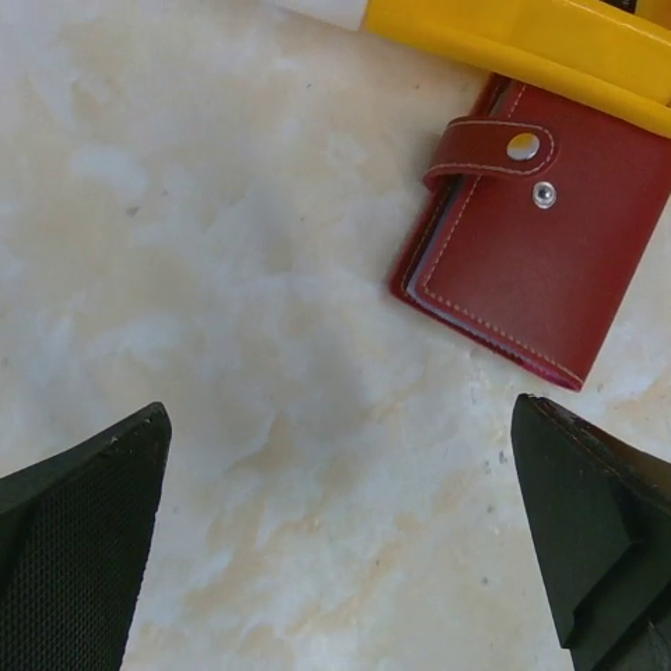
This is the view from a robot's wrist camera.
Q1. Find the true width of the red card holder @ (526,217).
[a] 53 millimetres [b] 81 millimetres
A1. b

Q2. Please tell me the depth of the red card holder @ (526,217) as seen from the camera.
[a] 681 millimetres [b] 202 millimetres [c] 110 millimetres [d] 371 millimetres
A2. b

